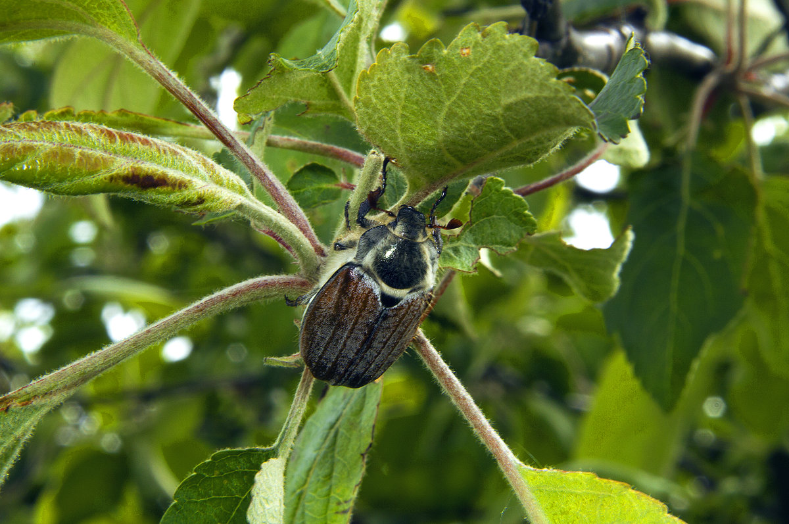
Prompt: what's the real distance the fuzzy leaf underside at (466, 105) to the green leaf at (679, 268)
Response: 108mm

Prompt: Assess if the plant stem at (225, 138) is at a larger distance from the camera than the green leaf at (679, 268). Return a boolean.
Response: False

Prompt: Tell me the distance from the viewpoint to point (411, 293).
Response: 128mm

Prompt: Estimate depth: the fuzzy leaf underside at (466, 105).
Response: 107mm

